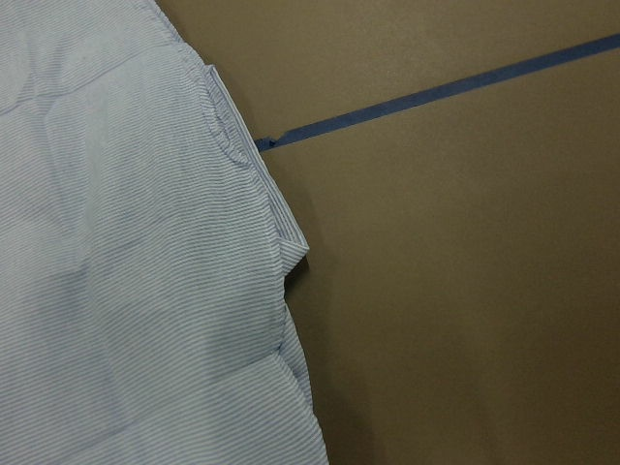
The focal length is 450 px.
The camera sees the spot at pixel x=114, y=94 at a depth of 13.5 in.
From where the picture was taken, the spot at pixel x=53, y=332 is about 11.5 in away.
The spot at pixel x=108, y=355 sits 10.8 in from the camera.
The spot at pixel x=558, y=15 has a depth from the camera of 12.1 in.
The spot at pixel x=449, y=27 is at a depth of 12.5 in.
The depth at the spot at pixel x=561, y=397 is 9.8 in.
The real-world distance between the spot at pixel x=596, y=119 and the spot at pixel x=53, y=332 is approximately 14.8 in.
The spot at pixel x=596, y=119 appears at a camera distance of 11.3 in.
